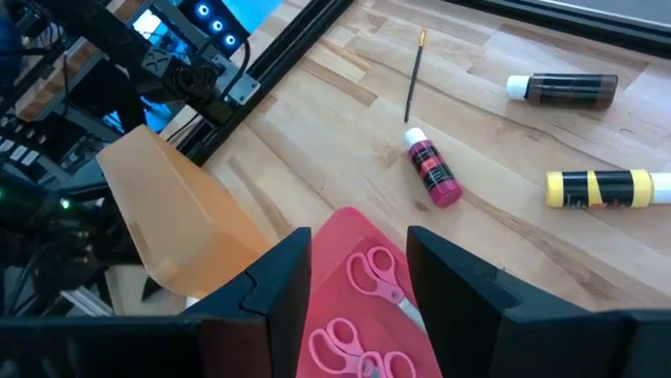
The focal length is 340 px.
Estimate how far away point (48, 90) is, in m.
1.284
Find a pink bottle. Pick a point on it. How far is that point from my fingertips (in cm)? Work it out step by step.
Where the fingertips would meet: pixel (367, 245), depth ≈ 10.9 cm
Pink bottle: pixel (444, 188), depth ≈ 36.2 cm
Forward = object depth - fingertip depth = 36.2 - 10.9 = 25.3 cm
Right of the fingertips ≈ 10.6 cm
Down from the fingertips ≈ -1.7 cm
Straight-line distance = √(forward² + right² + down²) = √(25.3² + 10.6² + (-1.7)²) = 27.5 cm
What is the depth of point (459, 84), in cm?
44.7
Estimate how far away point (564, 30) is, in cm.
41.0
